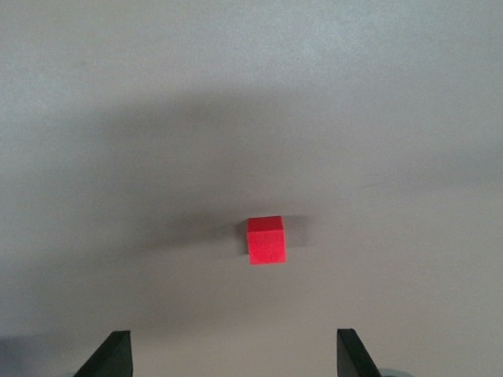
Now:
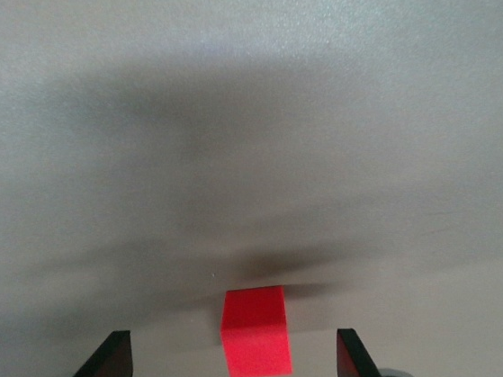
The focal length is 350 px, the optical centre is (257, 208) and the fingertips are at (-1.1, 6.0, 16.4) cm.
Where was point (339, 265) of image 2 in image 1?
[315, 204]
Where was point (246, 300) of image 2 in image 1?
[260, 220]
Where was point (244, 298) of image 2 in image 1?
[258, 219]
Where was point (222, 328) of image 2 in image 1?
[248, 231]
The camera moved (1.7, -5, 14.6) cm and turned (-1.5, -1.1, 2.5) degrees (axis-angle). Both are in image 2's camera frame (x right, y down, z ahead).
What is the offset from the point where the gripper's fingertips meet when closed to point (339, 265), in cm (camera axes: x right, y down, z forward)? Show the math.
In image 1: (315, 204)
Lens distortion: small
Corrected for the turn = (315, 204) rotated by (1.5, 1.1, -2.5) degrees = (322, 192)
Shift in y = 192 - 265 = -73 px
Pixels from centre = 192 - 208 = -16 px
Depth = (focal length · move down - pixels from centre · move ahead) / shift = (350 · (-5) - (-16) · 14.6) / (-73) = (-1750 - (-233.6)) / (-73) = -1516.4 / (-73) = 20.8 cm
Right of the camera = (x - centre x) · depth / focal length = (339 - 257) · 20.8 / 350 = 4.9 cm
Down from the camera = (y - centre y) · depth / focal length = (265 - 208) · 20.8 / 350 = 3.4 cm
From the fingertips = (right, down, depth) - fingertips = (4.9, 3.4, 20.8) - (-1.1, 6.0, 16.4) = (6.0, -2.6, 4.4) cm
Between the fingers? no
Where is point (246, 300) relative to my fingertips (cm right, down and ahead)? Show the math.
In image 1: (260, 220)
Lens distortion: small
Corrected for the turn = (260, 220) rotated by (1.5, 1.1, -2.5) degrees = (267, 211)
Shift in y = 211 - 300 = -89 px
Pixels from centre = 211 - 208 = 3 px
Depth = (focal length · move down - pixels from centre · move ahead) / shift = (350 · (-5) - 3 · 14.6) / (-89) = (-1750 - 43.8) / (-89) = -1793.8 / (-89) = 20.2 cm
Right of the camera = (x - centre x) · depth / focal length = (246 - 257) · 20.2 / 350 = -0.6 cm
Down from the camera = (y - centre y) · depth / focal length = (300 - 208) · 20.2 / 350 = 5.3 cm
From the fingertips = (right, down, depth) - fingertips = (-0.6, 5.3, 20.2) - (-1.1, 6.0, 16.4) = (0.5, -0.7, 3.8) cm
Between the fingers? no
